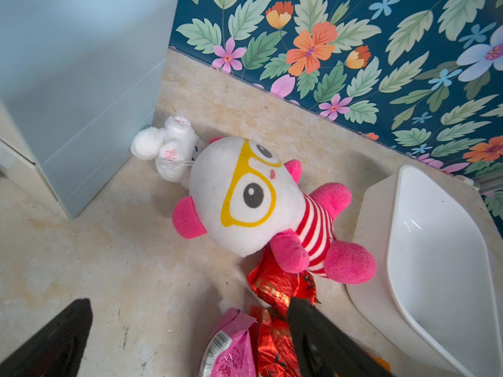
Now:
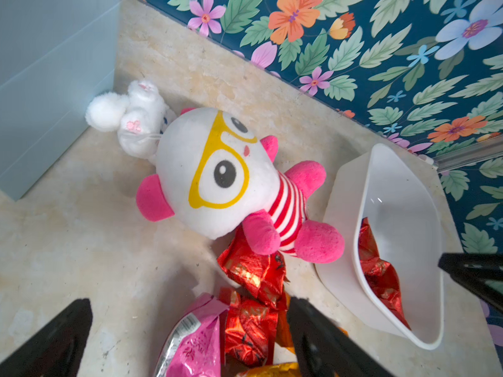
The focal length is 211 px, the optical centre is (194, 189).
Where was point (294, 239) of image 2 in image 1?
[323, 259]
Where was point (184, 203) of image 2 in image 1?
[216, 221]
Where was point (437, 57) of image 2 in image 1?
[461, 79]
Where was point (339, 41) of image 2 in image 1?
[356, 71]
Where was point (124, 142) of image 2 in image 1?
[161, 168]
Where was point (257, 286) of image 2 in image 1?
[287, 305]
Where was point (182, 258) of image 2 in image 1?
[212, 276]
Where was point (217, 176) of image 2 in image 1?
[246, 197]
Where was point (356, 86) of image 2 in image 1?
[377, 110]
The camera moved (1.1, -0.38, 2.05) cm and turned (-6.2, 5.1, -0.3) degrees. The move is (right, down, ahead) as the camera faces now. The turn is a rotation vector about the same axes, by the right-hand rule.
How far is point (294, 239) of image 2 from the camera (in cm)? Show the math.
In image 1: (323, 259)
Lens distortion: small
Without the rotation = (323, 259) rotated by (6.2, -5.1, 0.3) degrees = (295, 232)
Parallax in y = 232 − 239 = -7 px, too small to triangulate
Depth by eye ≈ 21.4 cm
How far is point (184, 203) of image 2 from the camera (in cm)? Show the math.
In image 1: (216, 221)
Lens distortion: small
Without the rotation = (216, 221) rotated by (6.2, -5.1, 0.3) degrees = (197, 198)
Parallax in x = 197 − 184 = 13 px
Pixels from centre = 197 − 194 = 3 px
Depth = (focal length × move right − pixels from centre × move ahead) ÷ parallax = (211 × 1.1 − 3 × 2.05) ÷ 13 = (232.1 − 6.15) ÷ 13 = 225.95 ÷ 13 = 17.4 cm
